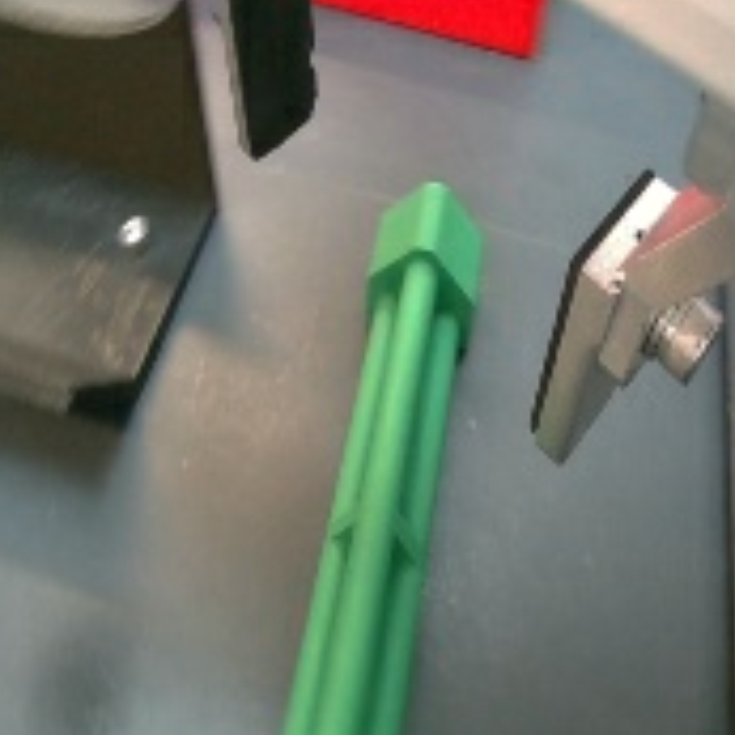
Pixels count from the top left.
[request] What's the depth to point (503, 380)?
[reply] Close to 0.246 meters.
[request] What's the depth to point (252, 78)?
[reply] Close to 0.170 meters.
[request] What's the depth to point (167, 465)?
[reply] Close to 0.226 meters.
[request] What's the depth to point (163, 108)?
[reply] Close to 0.251 meters.
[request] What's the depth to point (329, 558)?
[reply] Close to 0.199 meters.
